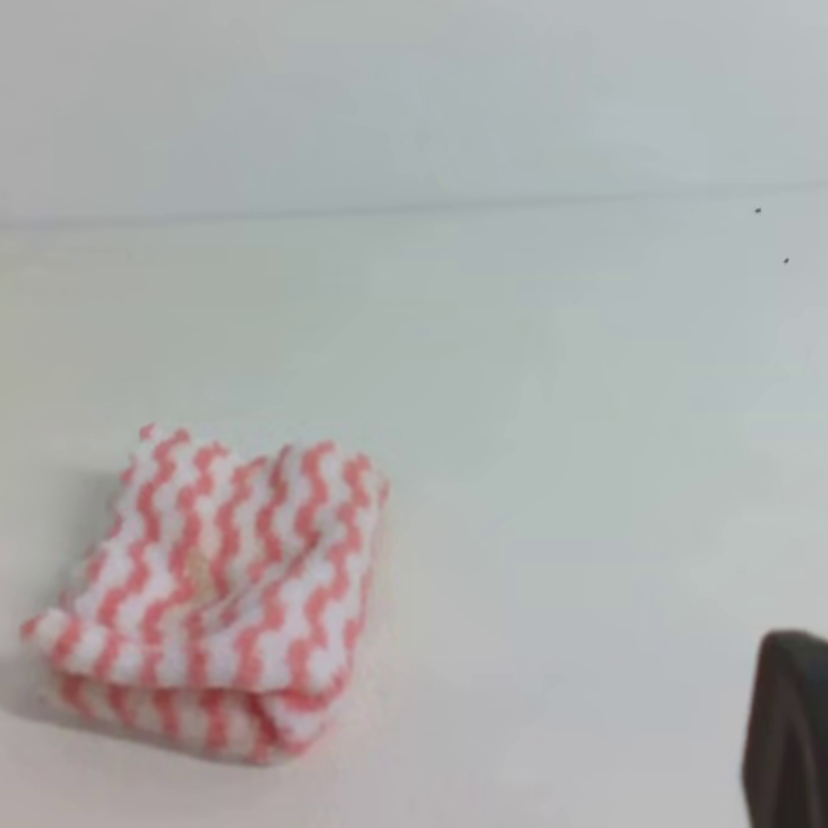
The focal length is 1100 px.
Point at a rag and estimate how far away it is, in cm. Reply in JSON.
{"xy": [216, 593], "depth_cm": 33.0}
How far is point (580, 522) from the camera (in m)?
0.40
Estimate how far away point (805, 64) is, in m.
0.58
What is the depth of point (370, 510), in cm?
35.2
